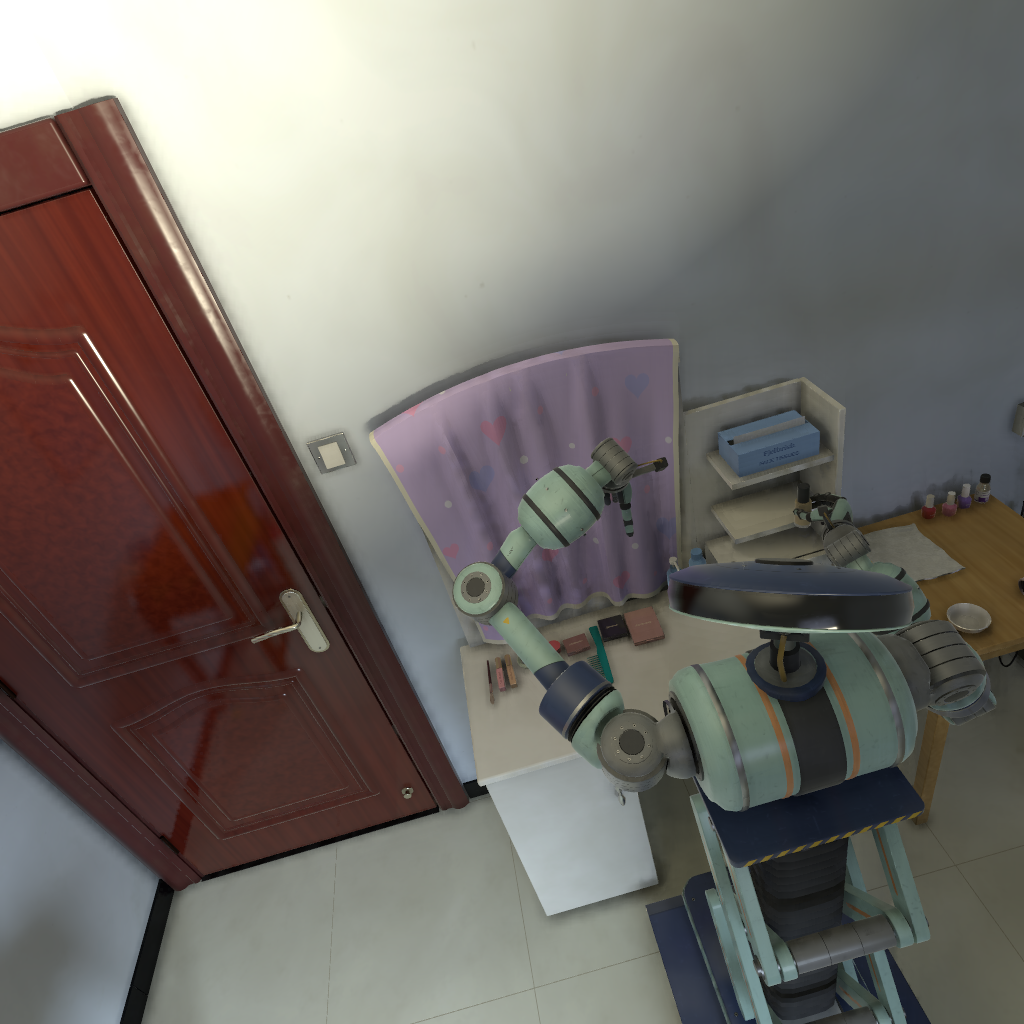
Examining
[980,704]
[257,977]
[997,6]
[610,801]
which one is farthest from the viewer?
[257,977]

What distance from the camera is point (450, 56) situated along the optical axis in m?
1.15

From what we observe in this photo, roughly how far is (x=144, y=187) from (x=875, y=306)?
1.52 meters

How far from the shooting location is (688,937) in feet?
5.62

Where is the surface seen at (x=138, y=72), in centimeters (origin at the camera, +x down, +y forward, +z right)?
(-71.8, 109.6, -61.0)

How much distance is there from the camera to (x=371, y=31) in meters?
1.11

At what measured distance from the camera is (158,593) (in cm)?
164.0

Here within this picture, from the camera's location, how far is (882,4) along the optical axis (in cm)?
121.0

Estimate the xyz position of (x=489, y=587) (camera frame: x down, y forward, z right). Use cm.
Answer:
(12.3, 109.7, -3.7)

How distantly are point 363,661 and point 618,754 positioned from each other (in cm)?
108.9

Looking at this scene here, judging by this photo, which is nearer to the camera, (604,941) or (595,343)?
(595,343)

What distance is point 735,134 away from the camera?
1291 mm

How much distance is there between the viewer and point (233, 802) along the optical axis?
211.9 cm

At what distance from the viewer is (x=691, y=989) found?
1623 mm

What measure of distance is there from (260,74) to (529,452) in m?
0.85

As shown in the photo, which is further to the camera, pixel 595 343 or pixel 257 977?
pixel 257 977

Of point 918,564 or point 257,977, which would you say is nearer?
point 918,564

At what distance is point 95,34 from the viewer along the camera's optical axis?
3.482 ft

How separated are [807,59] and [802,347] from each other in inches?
22.59

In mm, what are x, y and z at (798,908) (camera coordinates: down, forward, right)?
(672, 1138, 486)

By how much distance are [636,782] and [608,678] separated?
72.5cm

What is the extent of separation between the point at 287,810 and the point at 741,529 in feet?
5.54

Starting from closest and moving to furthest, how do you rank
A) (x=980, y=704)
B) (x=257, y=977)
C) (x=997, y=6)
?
1. (x=980, y=704)
2. (x=997, y=6)
3. (x=257, y=977)
